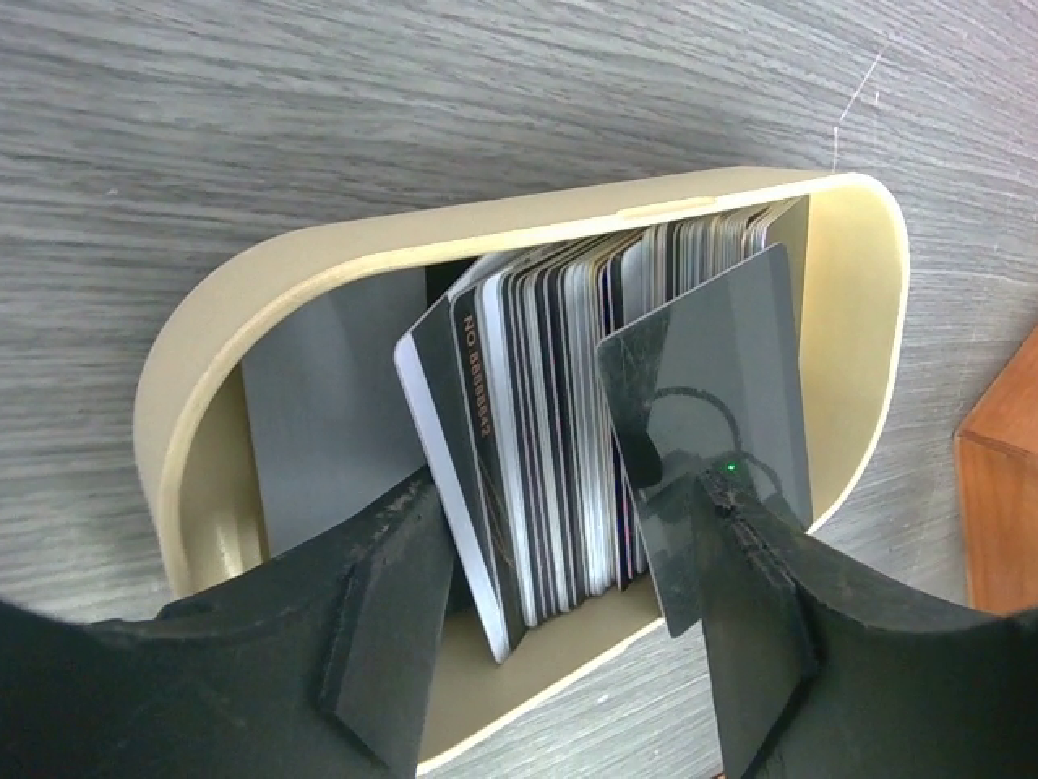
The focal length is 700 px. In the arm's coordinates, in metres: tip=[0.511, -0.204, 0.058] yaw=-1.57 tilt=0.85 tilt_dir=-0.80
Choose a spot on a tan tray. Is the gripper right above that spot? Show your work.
Tan tray: pixel (842, 231)
Spot straight below the gripper: (566, 475)
Error right in the picture: about 0.101 m
Error up in the picture: about 0.045 m
Picture right, in the arm's axes = (cos(yaw), sin(yaw)) = (cos(-1.57), sin(-1.57)) = (0.001, -1.000)
Picture up, in the arm's axes = (-sin(yaw), cos(yaw)) = (1.000, 0.001)
Move = error right * picture right + error up * picture up = 0.101 * (0.001, -1.000) + 0.045 * (1.000, 0.001) = (0.045, -0.101) m
Target = tip + move = (0.511, -0.204) + (0.045, -0.101) = (0.556, -0.305) m
Distance to move = sqrt(0.045^2 + (-0.101)^2) = 0.111 m
Lined up (within 0.02 m)? 0.111 >= 0.02, so no
